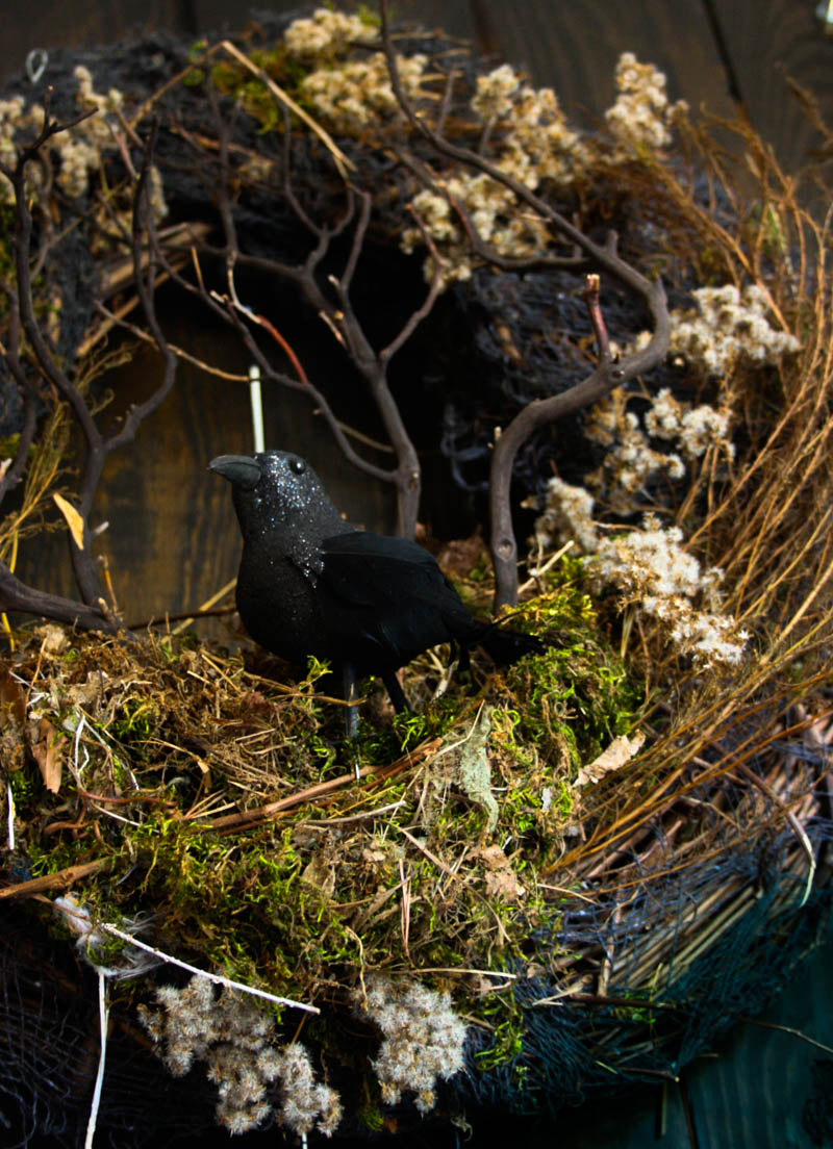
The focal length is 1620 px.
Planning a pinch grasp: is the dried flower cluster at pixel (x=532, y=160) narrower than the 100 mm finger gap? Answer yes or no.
Yes.
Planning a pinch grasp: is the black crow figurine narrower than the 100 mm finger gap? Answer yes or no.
Yes.
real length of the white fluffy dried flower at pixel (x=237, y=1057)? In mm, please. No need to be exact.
66
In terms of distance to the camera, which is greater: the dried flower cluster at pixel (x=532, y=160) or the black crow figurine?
dried flower cluster
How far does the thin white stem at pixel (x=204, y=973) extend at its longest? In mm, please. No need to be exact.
69
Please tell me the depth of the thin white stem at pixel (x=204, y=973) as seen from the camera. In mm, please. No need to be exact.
473
